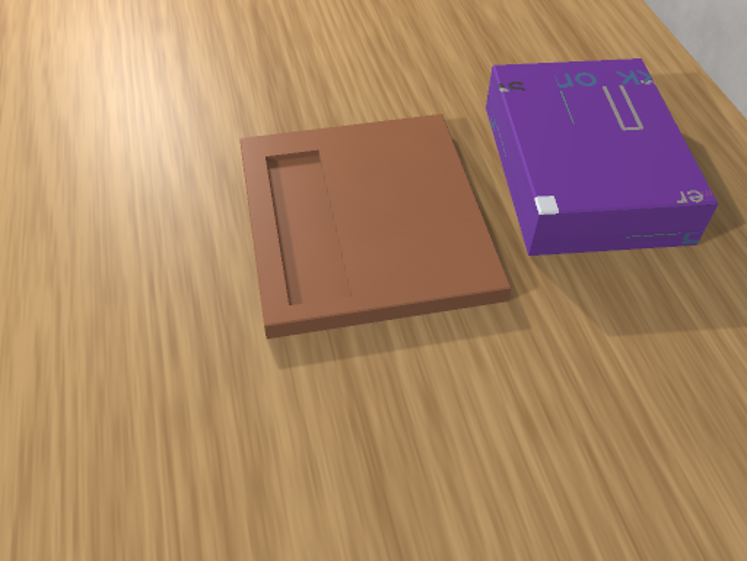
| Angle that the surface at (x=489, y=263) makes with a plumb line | 90 deg |
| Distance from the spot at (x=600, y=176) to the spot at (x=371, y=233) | 8.8 cm |
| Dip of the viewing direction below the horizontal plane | 51 deg |
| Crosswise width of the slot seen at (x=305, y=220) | 2.2 cm |
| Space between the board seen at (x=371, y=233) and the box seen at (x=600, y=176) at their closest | 1.4 cm |
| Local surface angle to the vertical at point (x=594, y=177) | 90 deg |
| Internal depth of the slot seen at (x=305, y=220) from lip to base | 0.3 cm |
